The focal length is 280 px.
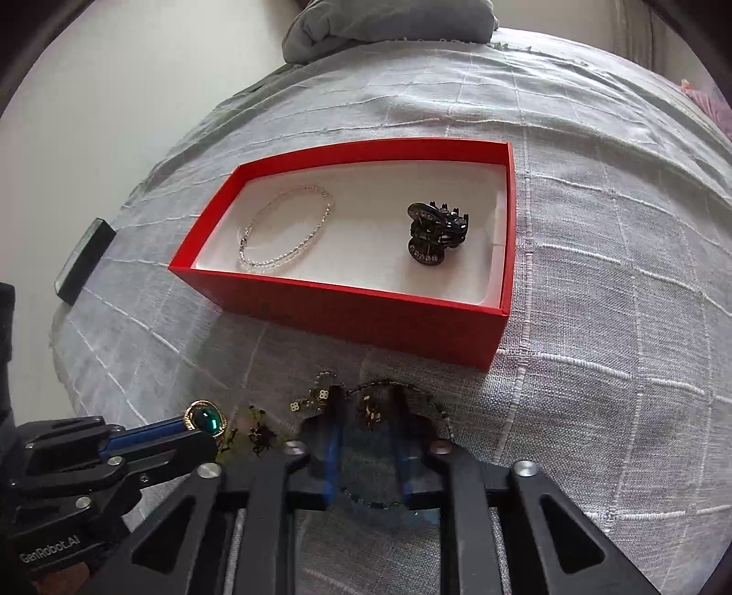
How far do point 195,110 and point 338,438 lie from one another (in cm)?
163.3

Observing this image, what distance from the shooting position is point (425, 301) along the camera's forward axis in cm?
7.9

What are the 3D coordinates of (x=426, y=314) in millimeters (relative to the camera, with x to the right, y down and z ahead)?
(18, -2, 85)

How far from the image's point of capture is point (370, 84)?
1.035ft

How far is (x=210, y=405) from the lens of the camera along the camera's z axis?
121 mm

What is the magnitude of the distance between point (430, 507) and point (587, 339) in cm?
10.9

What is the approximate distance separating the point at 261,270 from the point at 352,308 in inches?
2.61

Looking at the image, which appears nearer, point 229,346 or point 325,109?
point 229,346

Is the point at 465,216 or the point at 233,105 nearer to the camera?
the point at 465,216

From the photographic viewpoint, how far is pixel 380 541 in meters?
0.099

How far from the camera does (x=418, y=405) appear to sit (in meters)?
0.122

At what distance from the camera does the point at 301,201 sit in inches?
5.89

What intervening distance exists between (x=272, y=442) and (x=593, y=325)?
0.178 meters

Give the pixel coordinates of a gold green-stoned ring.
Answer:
(206, 419)

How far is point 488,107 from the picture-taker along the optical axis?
0.659 ft

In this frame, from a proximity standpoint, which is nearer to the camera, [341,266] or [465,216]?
[465,216]

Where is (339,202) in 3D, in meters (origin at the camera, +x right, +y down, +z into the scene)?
(-0.015, -0.063, 0.138)

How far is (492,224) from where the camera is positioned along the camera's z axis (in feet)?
0.332
